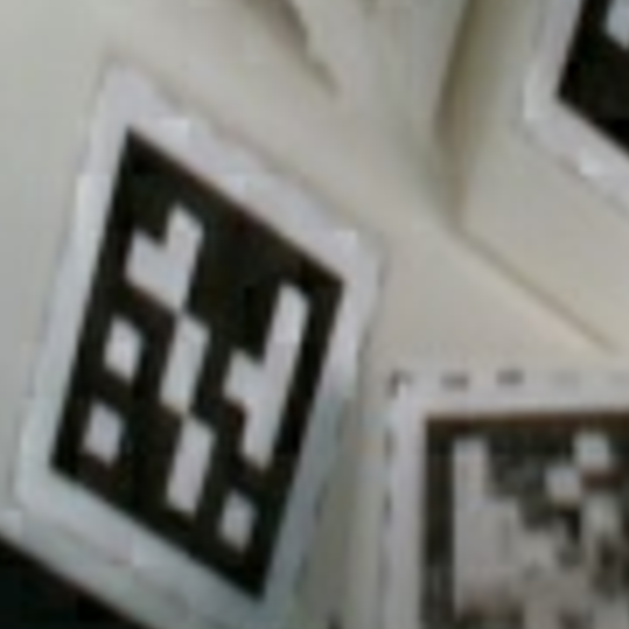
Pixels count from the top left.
Prompt: Is the distance from the camera to point 157,590 smaller than the distance from the camera to point 576,436? Answer in JSON.
Response: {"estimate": false}

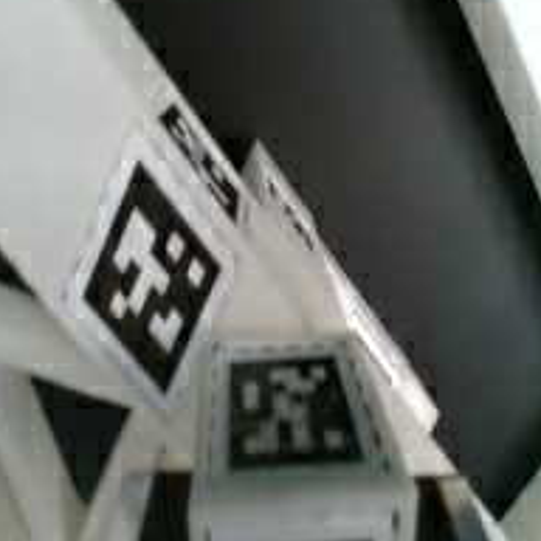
Prompt: Is the distance from the camera to point 246,426 smaller than the distance from the camera to point 440,390? Answer in JSON.
Response: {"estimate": true}

